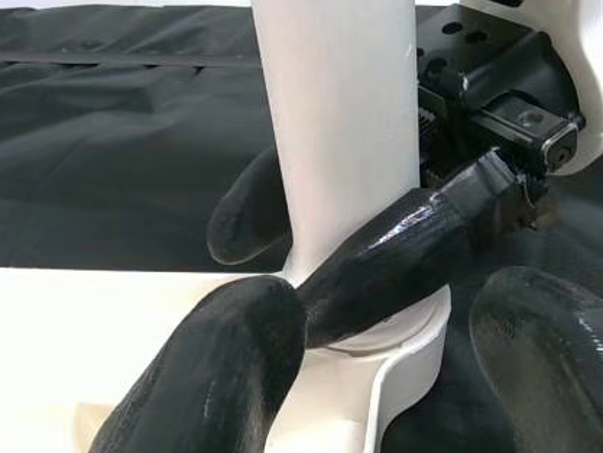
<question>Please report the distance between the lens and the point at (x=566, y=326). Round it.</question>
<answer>It's roughly 0.07 m from the lens.</answer>
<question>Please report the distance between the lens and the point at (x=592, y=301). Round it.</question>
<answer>It's roughly 0.07 m from the lens.</answer>
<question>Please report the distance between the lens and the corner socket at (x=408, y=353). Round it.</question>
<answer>It's roughly 0.18 m from the lens.</answer>
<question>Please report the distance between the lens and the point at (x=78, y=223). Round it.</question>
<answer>It's roughly 0.31 m from the lens.</answer>
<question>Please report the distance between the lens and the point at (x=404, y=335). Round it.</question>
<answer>It's roughly 0.17 m from the lens.</answer>
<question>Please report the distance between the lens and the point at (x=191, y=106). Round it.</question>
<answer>It's roughly 0.40 m from the lens.</answer>
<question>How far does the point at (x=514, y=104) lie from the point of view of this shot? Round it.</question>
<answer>Roughly 0.16 m from the viewpoint.</answer>
